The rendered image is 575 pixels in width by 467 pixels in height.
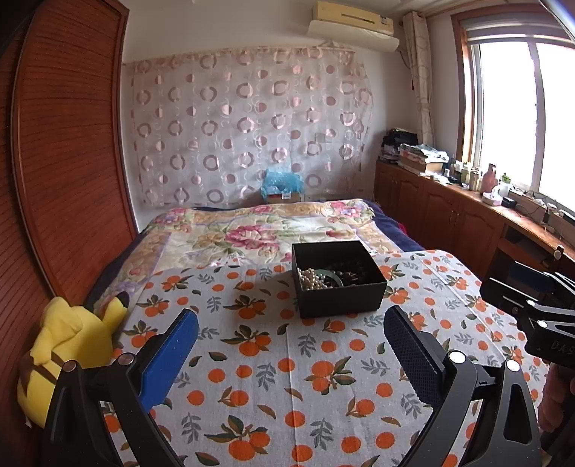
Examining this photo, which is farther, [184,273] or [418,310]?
[184,273]

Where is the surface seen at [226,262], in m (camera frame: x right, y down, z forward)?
(-0.246, 0.115, 0.907)

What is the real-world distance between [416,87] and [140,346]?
250.3cm

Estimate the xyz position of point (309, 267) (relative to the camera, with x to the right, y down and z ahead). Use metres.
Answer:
(0.039, 0.061, 0.415)

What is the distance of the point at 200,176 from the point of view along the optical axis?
6.469ft

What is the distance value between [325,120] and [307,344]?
6.754ft

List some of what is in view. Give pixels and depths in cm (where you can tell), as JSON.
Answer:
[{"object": "yellow plush toy", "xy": [69, 349]}, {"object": "black open box", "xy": [339, 285]}, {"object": "wooden wardrobe", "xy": [66, 176]}, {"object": "white pearl string", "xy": [310, 280]}, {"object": "floral quilt", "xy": [261, 228], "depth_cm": 125.4}, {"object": "orange-print cloth", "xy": [292, 364], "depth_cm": 25.2}]

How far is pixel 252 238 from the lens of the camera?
1163mm

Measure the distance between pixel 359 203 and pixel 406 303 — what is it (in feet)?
4.17

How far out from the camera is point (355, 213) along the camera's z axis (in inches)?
56.29

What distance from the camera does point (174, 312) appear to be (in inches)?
12.74

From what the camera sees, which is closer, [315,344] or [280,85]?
[315,344]

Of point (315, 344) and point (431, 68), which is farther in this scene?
point (431, 68)

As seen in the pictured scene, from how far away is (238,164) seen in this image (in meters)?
2.00

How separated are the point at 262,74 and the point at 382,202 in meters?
1.67

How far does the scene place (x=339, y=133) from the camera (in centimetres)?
199.3

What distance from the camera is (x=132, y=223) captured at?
1133 millimetres

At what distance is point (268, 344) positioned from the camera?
280 mm
